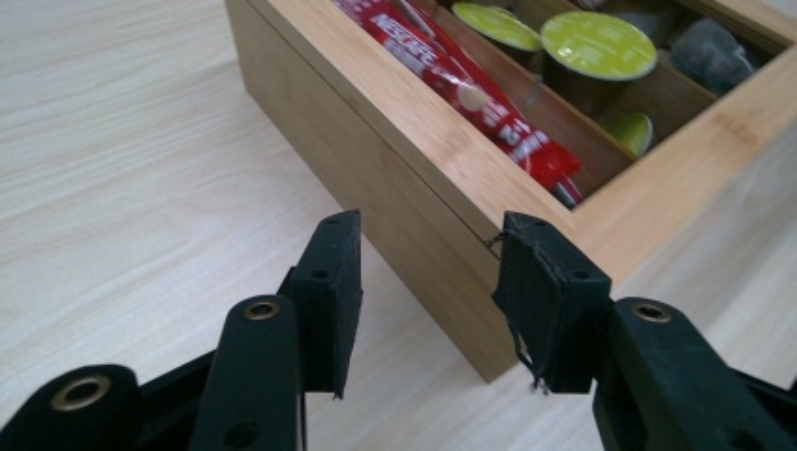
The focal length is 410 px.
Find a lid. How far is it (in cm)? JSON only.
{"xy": [596, 44], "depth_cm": 19.0}
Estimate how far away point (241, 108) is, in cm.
25.5
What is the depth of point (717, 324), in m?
0.209
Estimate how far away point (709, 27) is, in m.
0.214
